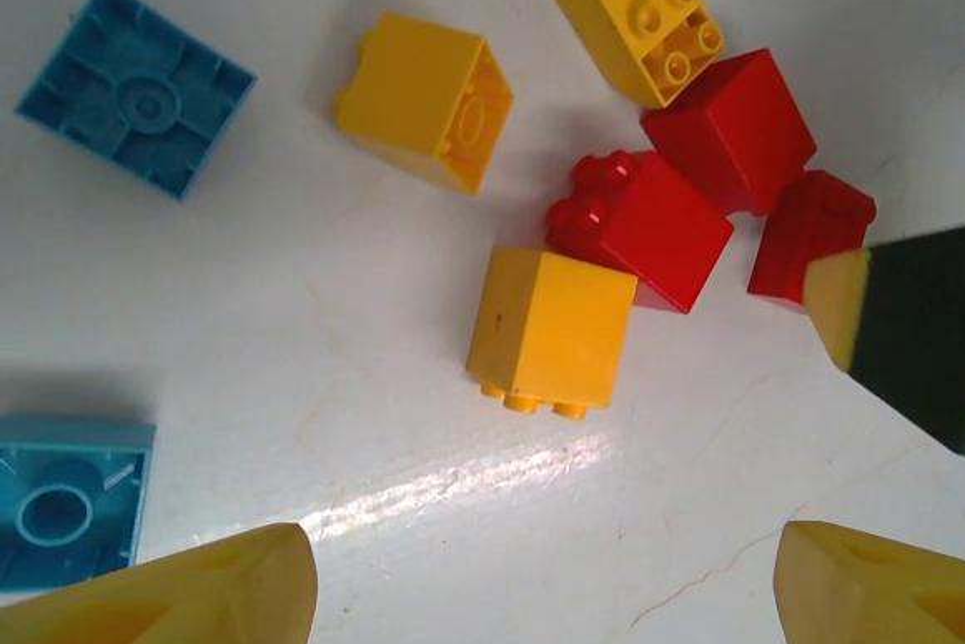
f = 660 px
In three-dimensional space, how far apart are the blue lego at [130, 89] and the red lego at [737, 138]?
Close to 15.6 centimeters.
Determine whether the yellow lego at [426, 99] is wider than 6 centimeters.
no
Who's farther from the camera here, the yellow lego at [426, 99] or the blue lego at [130, 89]?
I'd go with the yellow lego.
